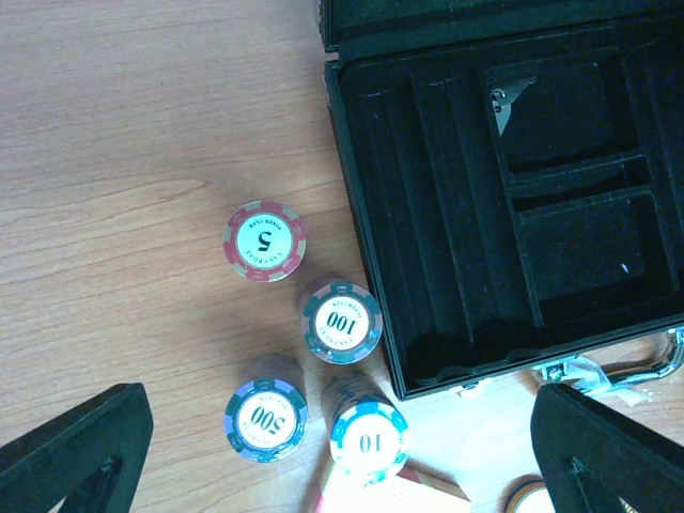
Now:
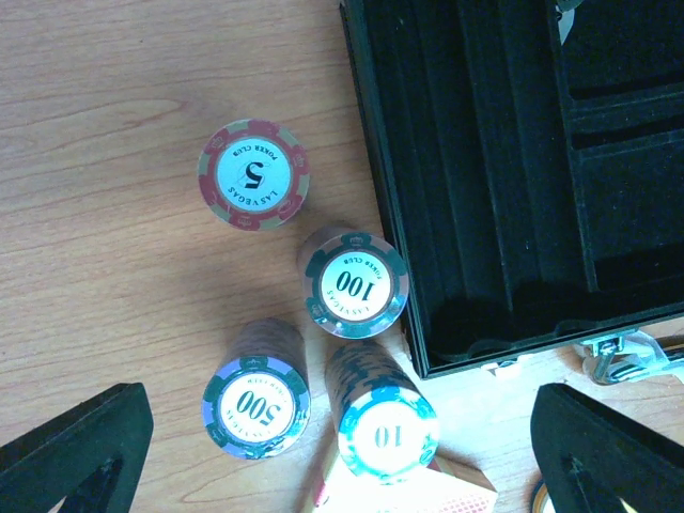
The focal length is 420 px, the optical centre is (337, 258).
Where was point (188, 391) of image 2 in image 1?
[206, 417]
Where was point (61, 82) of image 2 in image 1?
[112, 168]
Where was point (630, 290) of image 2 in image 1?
[570, 323]
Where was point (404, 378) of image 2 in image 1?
[384, 398]
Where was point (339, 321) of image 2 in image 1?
[329, 350]
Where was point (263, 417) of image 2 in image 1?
[271, 427]
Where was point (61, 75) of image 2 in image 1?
[112, 163]
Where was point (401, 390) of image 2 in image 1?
[379, 405]
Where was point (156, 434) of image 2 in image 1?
[177, 454]
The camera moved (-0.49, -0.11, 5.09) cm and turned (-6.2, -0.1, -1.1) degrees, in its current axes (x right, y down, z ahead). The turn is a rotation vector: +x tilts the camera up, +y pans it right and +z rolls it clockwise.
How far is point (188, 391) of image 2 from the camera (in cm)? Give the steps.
Match in image 1: (206, 417)
Lens distortion: small
Corrected for the turn = (206, 417) rotated by (6.2, 0.1, 1.1) degrees = (209, 364)
Shift in y = 364 - 391 = -27 px
Pixels from centre = 364 - 258 = 106 px
Depth = (focal length * move down - pixels from centre * move ahead) / shift = (420 * (-0.11) - 106 * 5.09) / (-27) = (-46.2 - 539.54) / (-27) = -585.74 / (-27) = 21.7 cm
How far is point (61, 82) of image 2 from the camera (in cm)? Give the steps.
Match in image 1: (112, 168)
Lens distortion: small
Corrected for the turn = (112, 168) rotated by (6.2, 0.1, 1.1) degrees = (108, 115)
Shift in x = 108 - 61 = 47 px
Pixels from centre = 108 - 337 = -229 px
Depth = (focal length * move right - pixels from centre * move ahead) / shift = (420 * (-0.49) - (-229) * 5.09) / 47 = (-205.8 - (-1165.61)) / 47 = 959.81 / 47 = 20.4 cm
